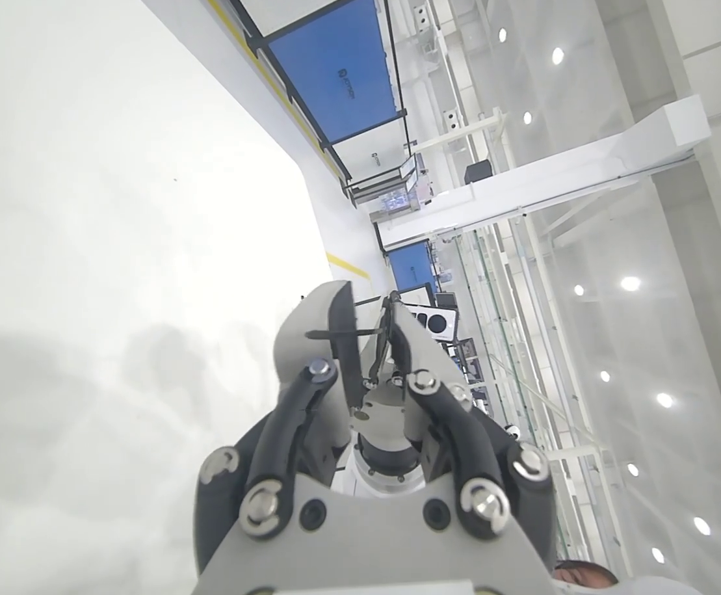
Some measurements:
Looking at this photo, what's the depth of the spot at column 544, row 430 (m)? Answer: Around 4.68 meters
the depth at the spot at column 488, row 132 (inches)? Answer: Around 165 inches
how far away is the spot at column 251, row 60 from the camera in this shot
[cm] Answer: Around 178 centimeters
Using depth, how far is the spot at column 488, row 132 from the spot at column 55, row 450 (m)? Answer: Around 5.09 meters
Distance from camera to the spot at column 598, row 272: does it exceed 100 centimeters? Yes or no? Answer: Yes
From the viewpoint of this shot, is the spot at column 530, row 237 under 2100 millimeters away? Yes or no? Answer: No
